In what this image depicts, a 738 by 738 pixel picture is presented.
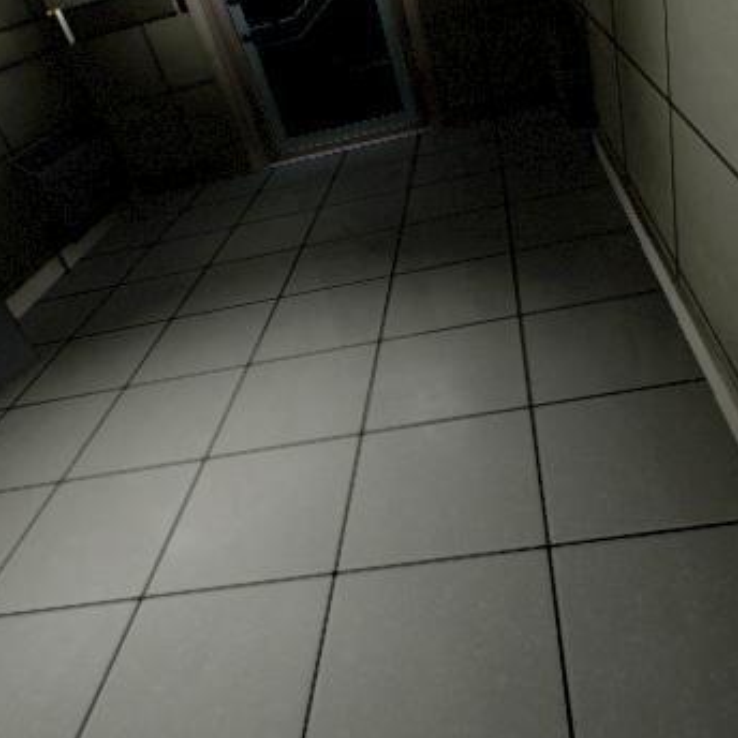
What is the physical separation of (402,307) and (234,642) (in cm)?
139

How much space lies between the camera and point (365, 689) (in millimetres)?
1364

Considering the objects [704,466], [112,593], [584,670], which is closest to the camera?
[584,670]

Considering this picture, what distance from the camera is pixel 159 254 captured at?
387 centimetres

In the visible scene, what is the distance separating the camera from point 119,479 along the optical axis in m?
2.21

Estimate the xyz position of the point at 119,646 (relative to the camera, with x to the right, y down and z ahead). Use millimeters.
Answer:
(-564, 638, 1655)

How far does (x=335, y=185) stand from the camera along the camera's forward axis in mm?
4028

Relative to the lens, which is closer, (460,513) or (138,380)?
(460,513)

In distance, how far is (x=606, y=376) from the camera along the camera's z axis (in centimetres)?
191

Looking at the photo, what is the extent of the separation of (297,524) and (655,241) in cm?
150

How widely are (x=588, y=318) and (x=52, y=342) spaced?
2.40 meters

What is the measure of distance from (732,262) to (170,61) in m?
3.99

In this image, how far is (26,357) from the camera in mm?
3015

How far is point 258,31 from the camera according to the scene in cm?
438

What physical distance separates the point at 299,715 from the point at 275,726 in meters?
0.05

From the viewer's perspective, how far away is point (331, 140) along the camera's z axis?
471cm

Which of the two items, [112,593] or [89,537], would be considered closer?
[112,593]

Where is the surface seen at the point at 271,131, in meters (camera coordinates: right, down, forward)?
(-0.64, -1.61, 4.72)

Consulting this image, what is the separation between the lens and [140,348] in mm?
2946

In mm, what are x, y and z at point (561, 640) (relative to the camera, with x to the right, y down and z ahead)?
(379, 528, 1312)

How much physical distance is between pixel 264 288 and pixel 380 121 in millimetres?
2056

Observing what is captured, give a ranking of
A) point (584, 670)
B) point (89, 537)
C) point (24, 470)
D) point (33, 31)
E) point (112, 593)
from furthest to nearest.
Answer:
point (33, 31) → point (24, 470) → point (89, 537) → point (112, 593) → point (584, 670)

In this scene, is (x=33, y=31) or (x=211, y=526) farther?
(x=33, y=31)
